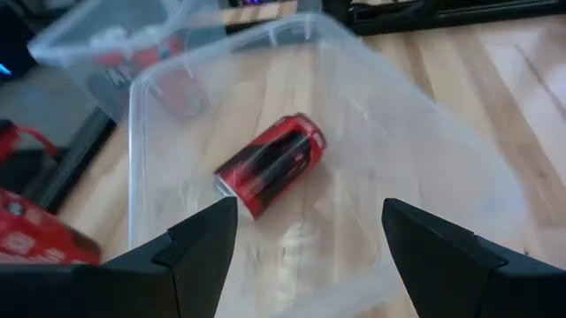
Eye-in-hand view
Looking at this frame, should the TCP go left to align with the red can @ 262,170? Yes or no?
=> Yes.
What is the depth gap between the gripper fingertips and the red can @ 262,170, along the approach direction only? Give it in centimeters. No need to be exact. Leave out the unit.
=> 16
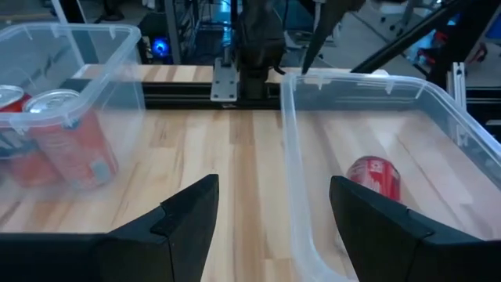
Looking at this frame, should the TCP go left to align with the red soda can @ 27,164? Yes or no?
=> Yes.
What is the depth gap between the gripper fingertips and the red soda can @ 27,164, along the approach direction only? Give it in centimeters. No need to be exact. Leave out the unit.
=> 17
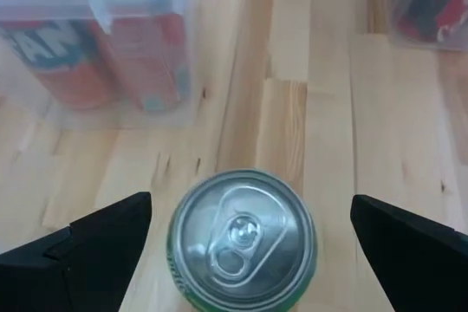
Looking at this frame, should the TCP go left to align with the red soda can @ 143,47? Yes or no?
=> Yes.
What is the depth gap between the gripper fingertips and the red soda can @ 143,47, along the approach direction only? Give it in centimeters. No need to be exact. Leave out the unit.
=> 10
